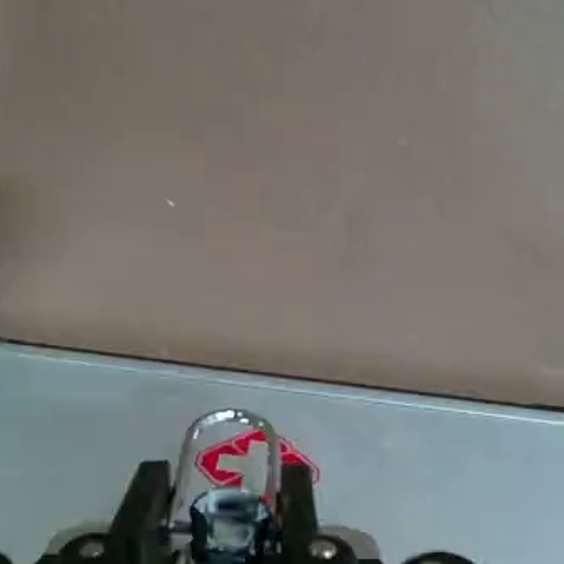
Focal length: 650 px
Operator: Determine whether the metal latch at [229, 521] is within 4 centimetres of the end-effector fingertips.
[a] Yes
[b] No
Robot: [a]
